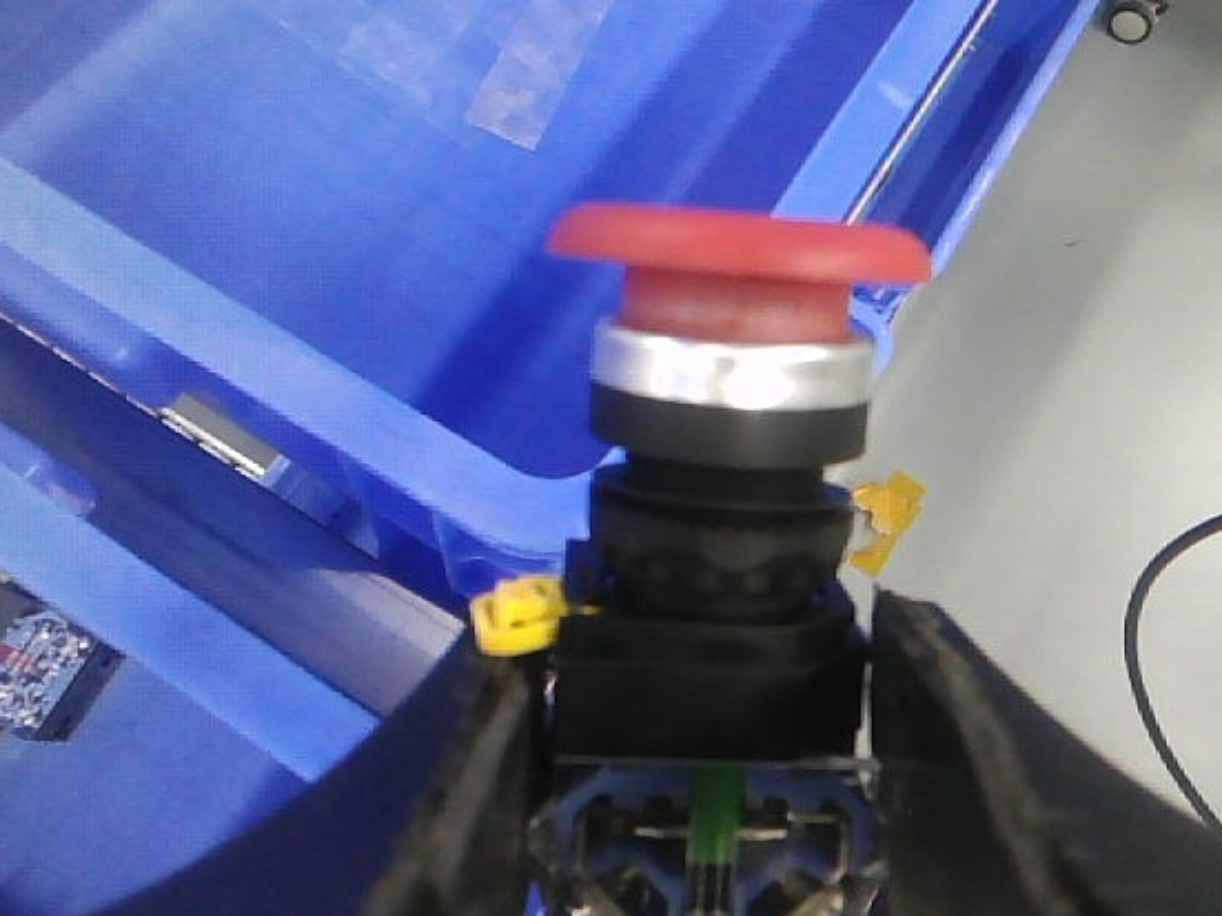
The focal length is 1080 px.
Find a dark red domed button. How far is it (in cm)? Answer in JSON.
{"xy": [721, 278], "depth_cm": 10.3}
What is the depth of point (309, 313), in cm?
39.6
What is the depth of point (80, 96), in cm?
40.1
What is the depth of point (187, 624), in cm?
20.3
